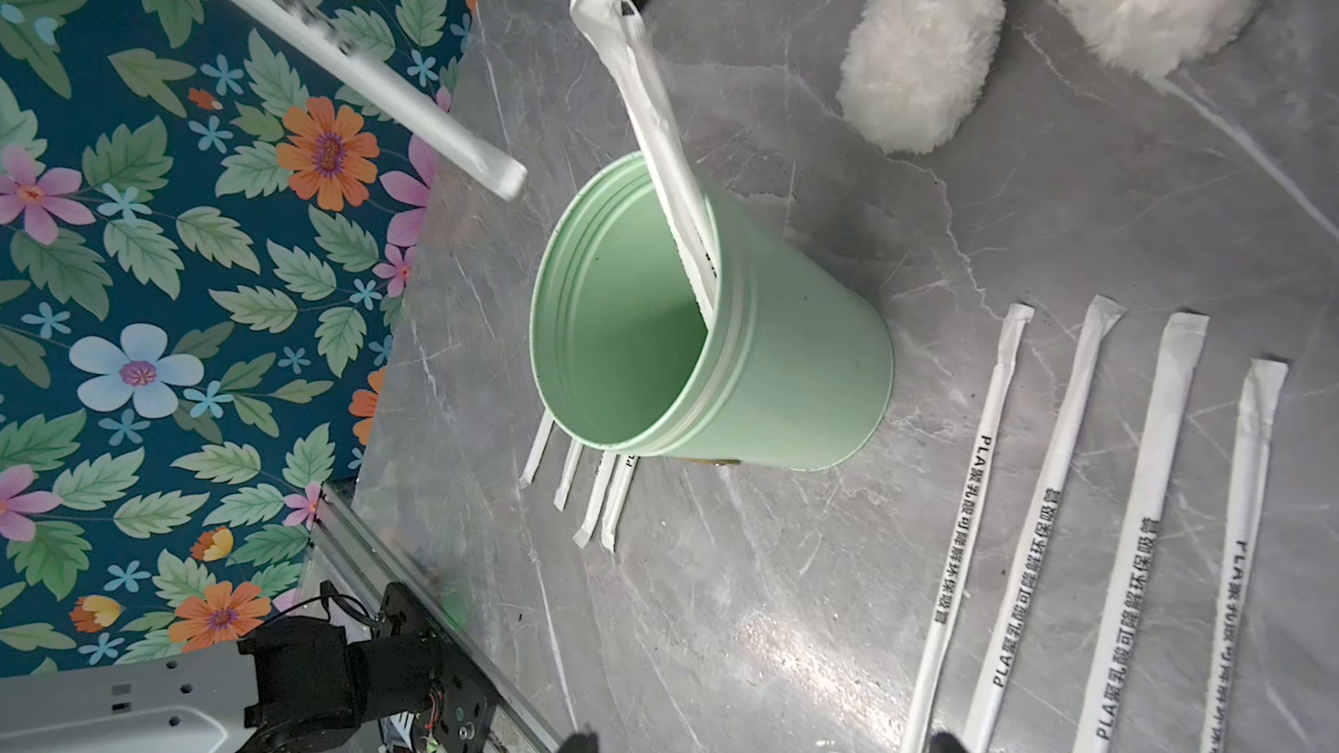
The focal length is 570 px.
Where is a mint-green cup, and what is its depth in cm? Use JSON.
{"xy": [775, 387], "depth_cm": 22.6}
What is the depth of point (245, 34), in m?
0.54
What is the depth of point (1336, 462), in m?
0.21
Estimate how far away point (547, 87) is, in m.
0.52
